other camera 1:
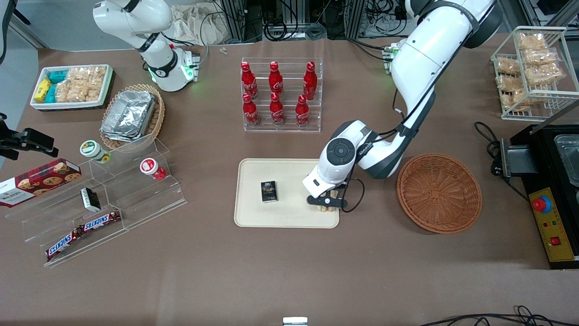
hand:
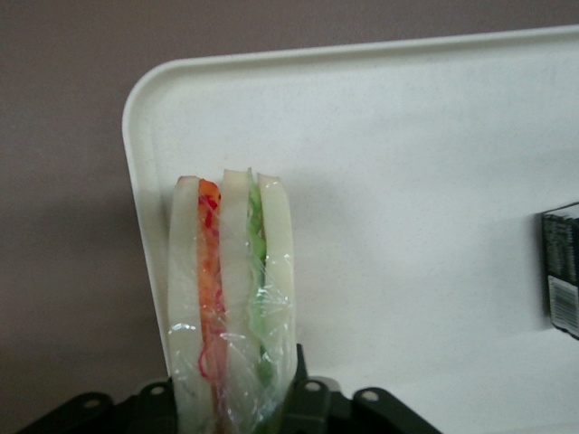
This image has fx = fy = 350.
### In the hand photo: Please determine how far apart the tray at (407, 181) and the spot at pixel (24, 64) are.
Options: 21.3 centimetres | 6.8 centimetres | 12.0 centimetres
21.3 centimetres

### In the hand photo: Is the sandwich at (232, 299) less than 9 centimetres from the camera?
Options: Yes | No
No

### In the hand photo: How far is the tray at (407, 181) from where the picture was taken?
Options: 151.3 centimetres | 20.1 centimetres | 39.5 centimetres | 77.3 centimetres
20.1 centimetres

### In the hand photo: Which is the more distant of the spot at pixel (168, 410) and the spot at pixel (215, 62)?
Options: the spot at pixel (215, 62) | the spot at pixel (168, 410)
the spot at pixel (215, 62)

